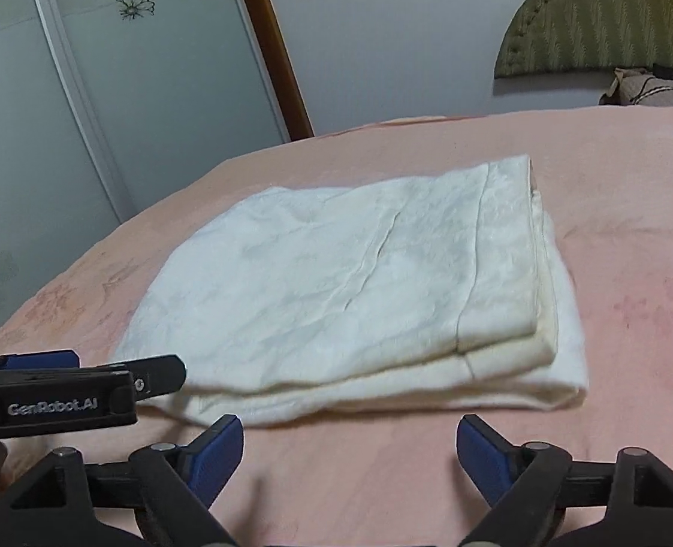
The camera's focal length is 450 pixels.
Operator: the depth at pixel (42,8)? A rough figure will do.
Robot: 75 centimetres.
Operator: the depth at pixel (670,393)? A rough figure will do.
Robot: 15 centimetres.
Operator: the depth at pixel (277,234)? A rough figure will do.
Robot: 34 centimetres.
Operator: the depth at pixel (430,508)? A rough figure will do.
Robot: 15 centimetres.
